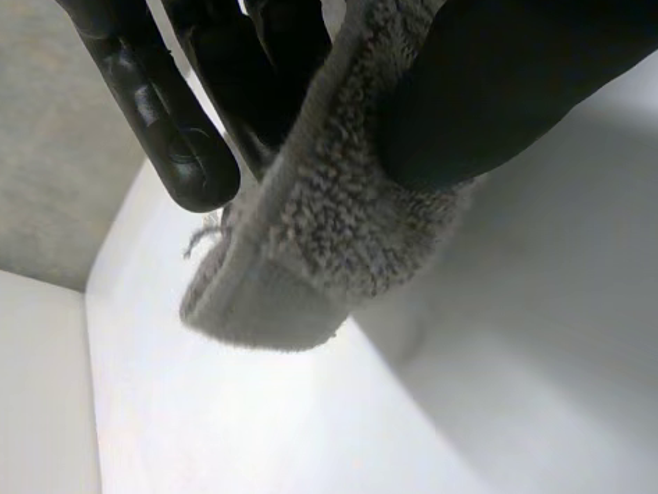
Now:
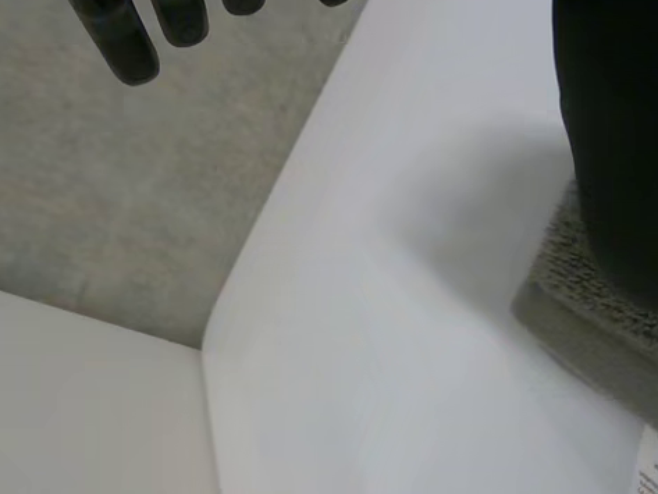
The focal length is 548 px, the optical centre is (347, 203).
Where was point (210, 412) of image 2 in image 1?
[89, 338]
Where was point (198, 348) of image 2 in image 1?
[82, 291]
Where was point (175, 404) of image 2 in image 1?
[57, 331]
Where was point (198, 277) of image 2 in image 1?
[81, 229]
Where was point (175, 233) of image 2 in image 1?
[59, 188]
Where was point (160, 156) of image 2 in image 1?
[43, 119]
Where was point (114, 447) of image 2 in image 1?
out of view
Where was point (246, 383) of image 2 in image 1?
[117, 306]
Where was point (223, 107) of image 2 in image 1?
[101, 78]
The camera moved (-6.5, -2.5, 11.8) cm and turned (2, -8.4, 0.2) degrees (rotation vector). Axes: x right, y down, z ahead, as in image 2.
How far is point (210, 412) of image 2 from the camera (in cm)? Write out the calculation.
In image 1: (89, 338)
Lens distortion: small
Corrected for the turn = (89, 338) rotated by (-2, 8.4, -0.2) degrees = (180, 351)
Shift in y = 351 - 412 = -61 px
Pixels from centre = 351 - 203 = 148 px
Depth = (focal length * move down - pixels from centre * move ahead) / shift = (548 * (-2.5) - 148 * 11.8) / (-61) = (-1370 - 1746.4) / (-61) = -3116.4 / (-61) = 51.1 cm
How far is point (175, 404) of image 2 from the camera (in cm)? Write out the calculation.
In image 1: (57, 331)
Lens distortion: small
Corrected for the turn = (57, 331) rotated by (-2, 8.4, -0.2) degrees = (152, 343)
Shift in y = 343 - 404 = -61 px
Pixels from centre = 343 - 203 = 140 px
Depth = (focal length * move down - pixels from centre * move ahead) / shift = (548 * (-2.5) - 140 * 11.8) / (-61) = (-1370 - 1652) / (-61) = -3022 / (-61) = 49.5 cm
